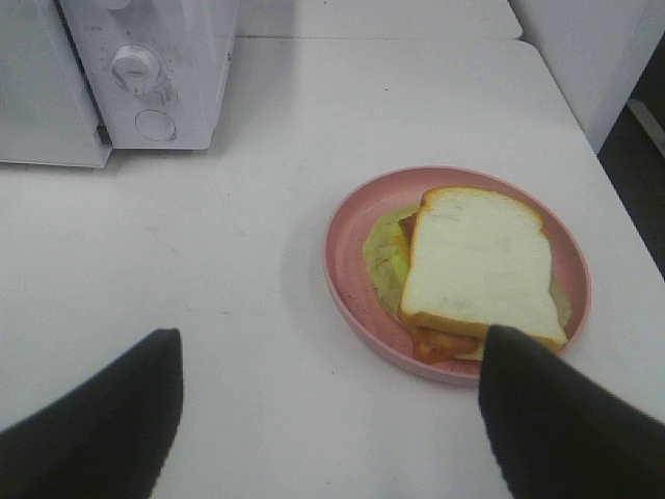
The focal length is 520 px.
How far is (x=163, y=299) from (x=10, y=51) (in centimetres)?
24.1

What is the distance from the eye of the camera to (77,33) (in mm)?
419

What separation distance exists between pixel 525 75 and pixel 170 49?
0.43m

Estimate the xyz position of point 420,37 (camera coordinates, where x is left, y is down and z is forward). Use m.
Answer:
(-0.117, -0.254, 0.692)

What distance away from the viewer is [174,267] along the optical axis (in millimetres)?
437

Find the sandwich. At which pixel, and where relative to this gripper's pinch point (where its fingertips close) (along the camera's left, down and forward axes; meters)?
(475, 268), offset (-0.104, -0.003, 0.256)

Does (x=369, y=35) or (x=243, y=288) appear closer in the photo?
(x=243, y=288)

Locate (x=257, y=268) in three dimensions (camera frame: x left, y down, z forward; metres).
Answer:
(0.063, 0.033, 0.438)

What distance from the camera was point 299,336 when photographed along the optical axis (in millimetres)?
397

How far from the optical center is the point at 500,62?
0.66 meters

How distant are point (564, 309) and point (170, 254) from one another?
1.058 ft

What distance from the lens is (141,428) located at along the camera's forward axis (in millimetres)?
96

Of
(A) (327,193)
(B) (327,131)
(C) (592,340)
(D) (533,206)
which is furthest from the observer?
(B) (327,131)

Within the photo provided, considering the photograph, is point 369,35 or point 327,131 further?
point 369,35

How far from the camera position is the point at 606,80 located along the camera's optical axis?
0.54 metres

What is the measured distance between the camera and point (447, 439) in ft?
1.15

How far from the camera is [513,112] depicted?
59.2cm

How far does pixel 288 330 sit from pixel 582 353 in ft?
0.73
